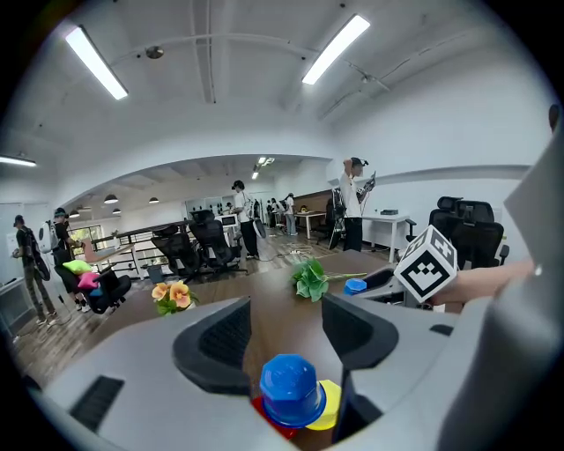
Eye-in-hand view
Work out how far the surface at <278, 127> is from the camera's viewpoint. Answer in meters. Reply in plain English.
In this image, the depth of the surface at <278, 127> is roughly 2.43 meters.
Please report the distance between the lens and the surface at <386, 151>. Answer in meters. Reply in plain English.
The distance from the camera to the surface at <386, 151> is 1.80 meters.
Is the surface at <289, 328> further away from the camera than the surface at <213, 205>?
No
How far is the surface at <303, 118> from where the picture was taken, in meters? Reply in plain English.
The surface at <303, 118> sits 2.57 meters from the camera.
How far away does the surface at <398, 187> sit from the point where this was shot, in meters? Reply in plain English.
The distance from the camera to the surface at <398, 187> is 1.83 meters.
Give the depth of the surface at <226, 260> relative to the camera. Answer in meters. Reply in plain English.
The range from the camera to the surface at <226, 260> is 1.74 meters.
